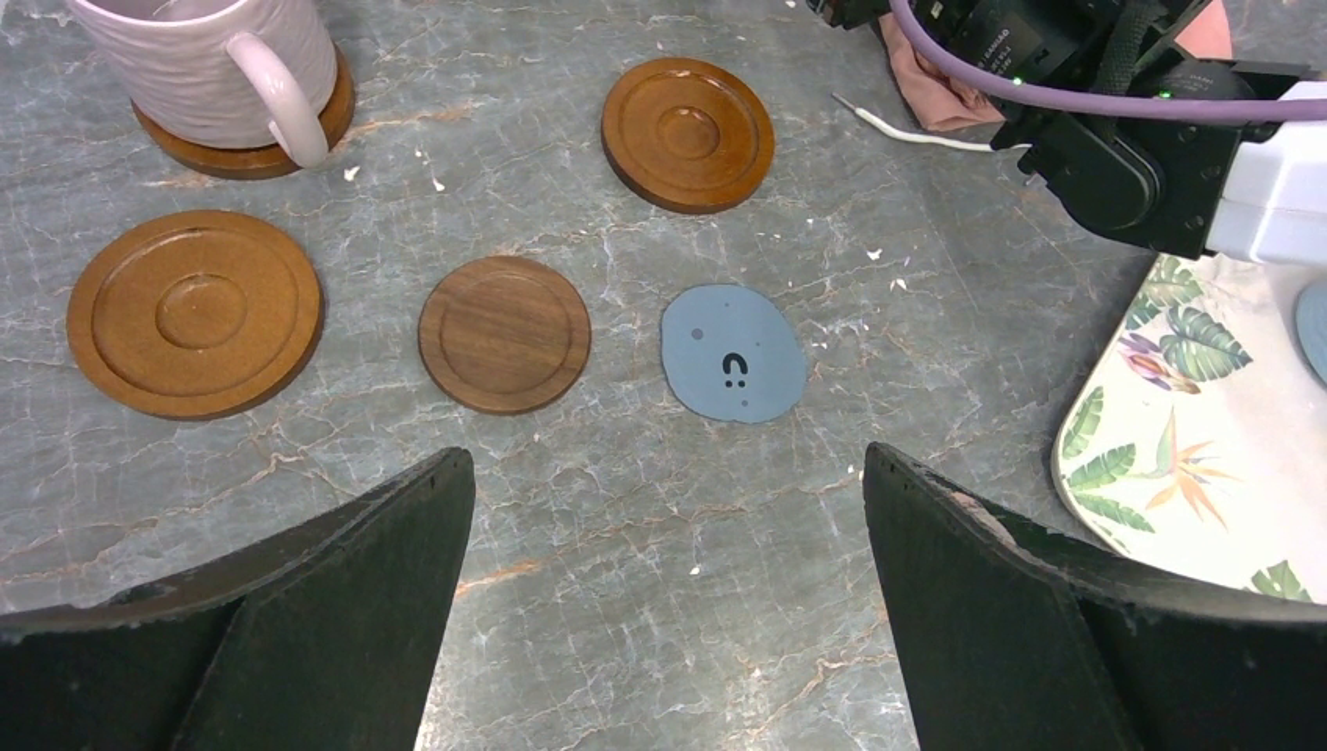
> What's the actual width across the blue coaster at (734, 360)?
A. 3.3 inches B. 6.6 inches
A. 3.3 inches
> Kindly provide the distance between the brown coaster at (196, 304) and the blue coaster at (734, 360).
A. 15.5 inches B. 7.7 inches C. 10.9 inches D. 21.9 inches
C. 10.9 inches
